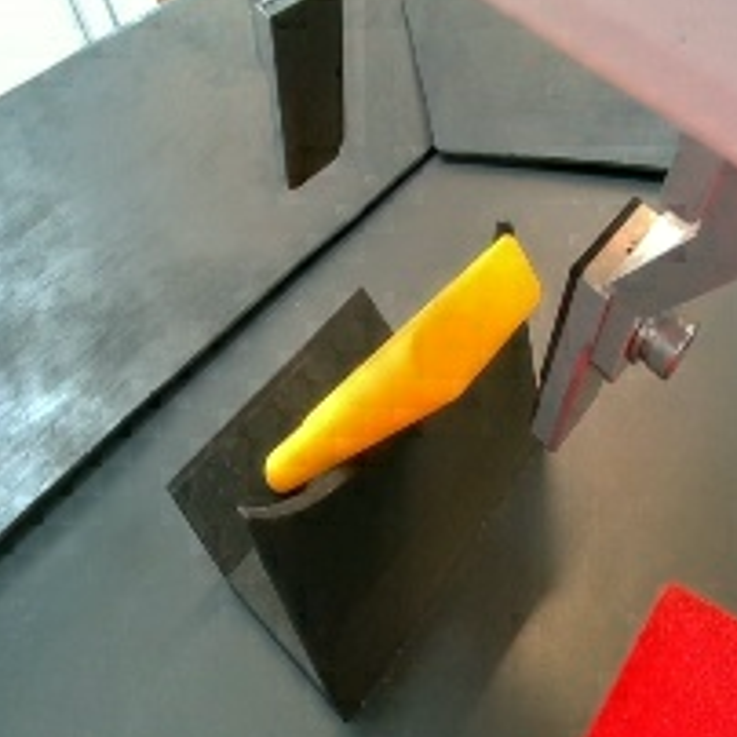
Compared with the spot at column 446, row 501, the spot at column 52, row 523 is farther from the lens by 124 millimeters.
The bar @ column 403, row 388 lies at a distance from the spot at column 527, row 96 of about 336 millimeters.
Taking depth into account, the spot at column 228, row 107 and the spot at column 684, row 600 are 402 millimeters apart.
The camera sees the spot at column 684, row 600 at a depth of 123 millimeters.
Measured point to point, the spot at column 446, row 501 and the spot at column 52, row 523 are 244 millimeters apart.
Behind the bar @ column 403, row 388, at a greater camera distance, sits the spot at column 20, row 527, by 208 millimeters.
